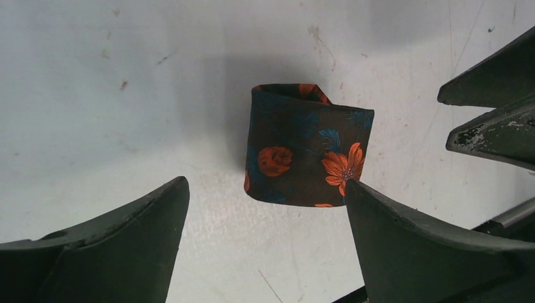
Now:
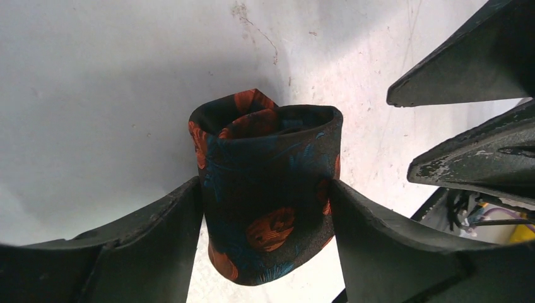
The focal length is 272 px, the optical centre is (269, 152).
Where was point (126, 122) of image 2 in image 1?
[231, 84]
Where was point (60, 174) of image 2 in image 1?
[189, 105]
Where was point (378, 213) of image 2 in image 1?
on the gripper
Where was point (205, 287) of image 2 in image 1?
[250, 223]
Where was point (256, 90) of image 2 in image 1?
[316, 85]
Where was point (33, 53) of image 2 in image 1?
[197, 34]
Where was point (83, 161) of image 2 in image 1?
[202, 101]
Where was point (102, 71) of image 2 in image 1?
[226, 51]
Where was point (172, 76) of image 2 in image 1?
[264, 63]
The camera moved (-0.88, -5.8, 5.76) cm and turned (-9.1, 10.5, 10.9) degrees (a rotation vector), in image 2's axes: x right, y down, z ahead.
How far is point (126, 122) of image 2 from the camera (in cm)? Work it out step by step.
In image 1: (231, 84)
Lens distortion: small
With the camera's turn undone = (231, 84) rotated by (9.1, -10.5, -10.9) degrees = (157, 46)
Parallax in y = 46 - 122 = -76 px
Pixels from centre = 46 - 152 = -106 px
Depth = (focal length * move down - pixels from centre * move ahead) / parallax = (272 * (-5.8) - (-106) * 5.76) / (-76) = (-1577.6 - (-610.56)) / (-76) = -967.04 / (-76) = 12.7 cm
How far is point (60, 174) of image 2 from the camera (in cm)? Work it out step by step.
In image 1: (189, 105)
Lens distortion: small
With the camera's turn undone = (189, 105) rotated by (9.1, -10.5, -10.9) degrees = (114, 77)
Parallax in y = 77 - 174 = -97 px
Pixels from centre = 77 - 152 = -75 px
Depth = (focal length * move down - pixels from centre * move ahead) / parallax = (272 * (-5.8) - (-75) * 5.76) / (-97) = (-1577.6 - (-432)) / (-97) = -1145.6 / (-97) = 11.8 cm
